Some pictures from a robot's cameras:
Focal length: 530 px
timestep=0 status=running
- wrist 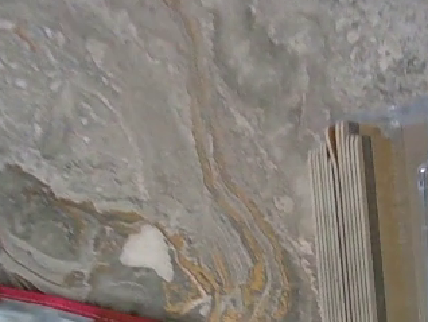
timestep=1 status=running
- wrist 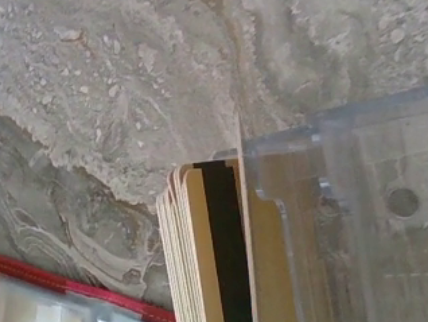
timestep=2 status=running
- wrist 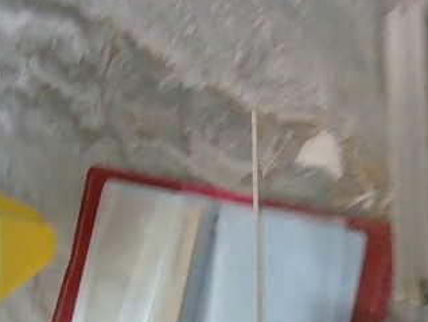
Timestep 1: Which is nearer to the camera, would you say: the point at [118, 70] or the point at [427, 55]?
From the camera's viewpoint, the closer of the point at [118, 70] and the point at [427, 55] is the point at [427, 55].
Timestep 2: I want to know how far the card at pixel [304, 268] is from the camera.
From the lens, the card at pixel [304, 268] is about 204 millimeters away.
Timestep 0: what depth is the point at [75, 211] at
From where the picture was taken, the point at [75, 211] is about 202 millimeters away.
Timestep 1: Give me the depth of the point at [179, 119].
From where the picture was taken, the point at [179, 119] is about 195 millimeters away.
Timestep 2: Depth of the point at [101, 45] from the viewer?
The estimated depth of the point at [101, 45] from the camera is 296 millimeters.
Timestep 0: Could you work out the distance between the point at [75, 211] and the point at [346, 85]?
The distance separating the point at [75, 211] and the point at [346, 85] is roughly 110 millimeters.
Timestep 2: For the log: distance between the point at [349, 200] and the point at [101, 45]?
The point at [349, 200] and the point at [101, 45] are 165 millimeters apart.
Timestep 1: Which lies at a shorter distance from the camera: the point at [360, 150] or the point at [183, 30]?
When the point at [360, 150] and the point at [183, 30] are compared by distance to the camera, the closer is the point at [360, 150].
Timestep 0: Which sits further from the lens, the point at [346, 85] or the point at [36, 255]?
In terms of distance to the camera, between the point at [36, 255] and the point at [346, 85] the larger belongs to the point at [36, 255].
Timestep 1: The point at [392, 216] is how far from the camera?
From where the picture was taken, the point at [392, 216] is about 153 millimeters away.
